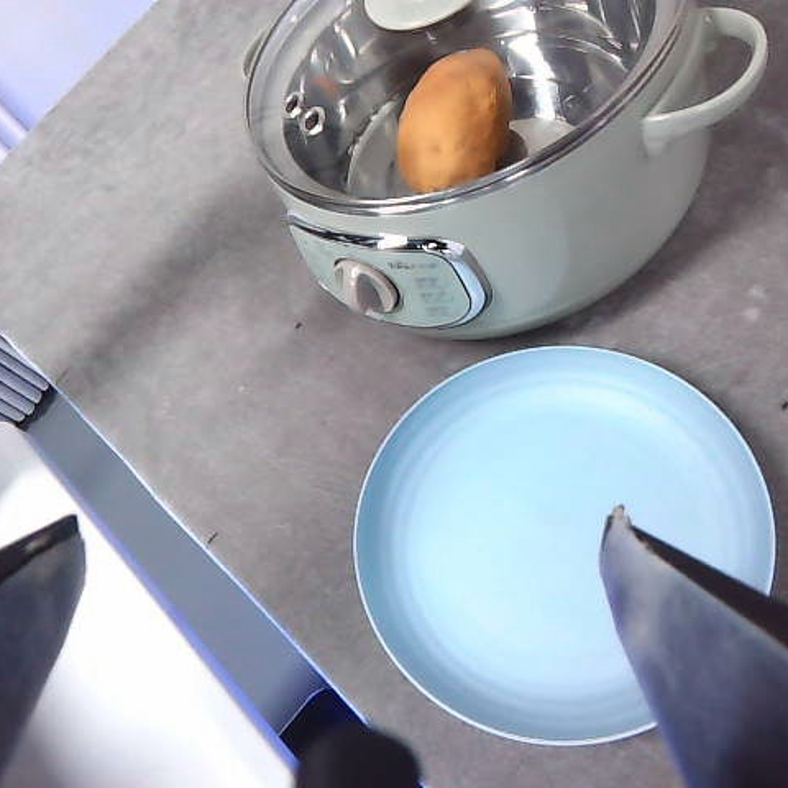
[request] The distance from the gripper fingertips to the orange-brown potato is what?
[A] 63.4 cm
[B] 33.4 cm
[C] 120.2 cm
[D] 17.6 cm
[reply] B
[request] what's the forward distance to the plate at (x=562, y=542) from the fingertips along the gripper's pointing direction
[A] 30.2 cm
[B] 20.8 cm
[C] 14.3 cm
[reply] B
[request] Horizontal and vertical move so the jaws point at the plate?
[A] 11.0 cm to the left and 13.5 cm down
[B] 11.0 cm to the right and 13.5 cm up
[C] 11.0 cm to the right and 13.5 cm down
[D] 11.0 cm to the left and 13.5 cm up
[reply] C
